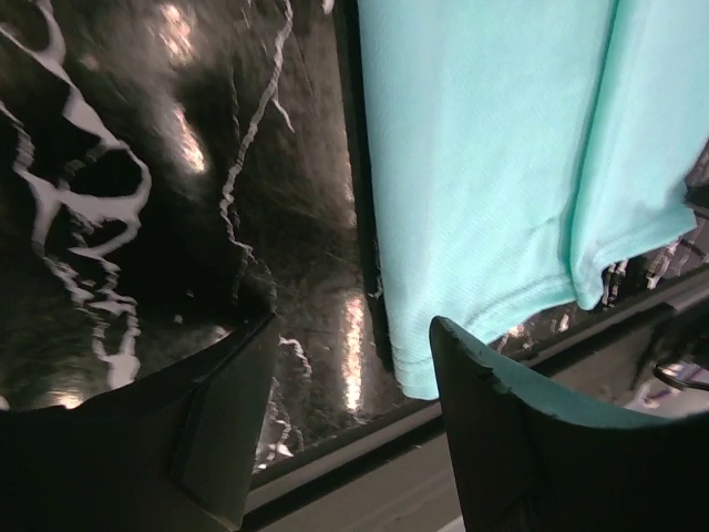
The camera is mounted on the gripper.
Input: Guess how far point (629, 305) is from the lens. Use centimeters. Roughly is fine. Answer in a sentence.
Output: From the viewpoint of this photo, point (629, 305) is 33 cm away.
Input: Relative to the camera, is point (382, 433) farther off than point (297, 287)? Write 1 for yes and 0 for no.
Output: 1
Input: Which sits in front relative to the camera, point (402, 129) or point (664, 124)? Answer in a sentence.
Output: Point (402, 129) and point (664, 124) differ in depth, and the closer of them is point (402, 129).
Input: What's the depth of point (390, 298) in this frame? Use centimeters. Roughly is fine. Answer in a sentence.
Output: In this image, the depth of point (390, 298) is roughly 17 cm.
Input: Give me the range from the camera to point (373, 305). Use centimeters. Roughly is fine. Answer in a sentence.
Output: Measured from the camera, point (373, 305) is 18 cm away.
Input: Kindly provide the distance between point (297, 287) and point (373, 305). Use centimeters. Roughly is fine. Answer in a sentence.
Output: The estimated distance from point (373, 305) to point (297, 287) is 4 cm.
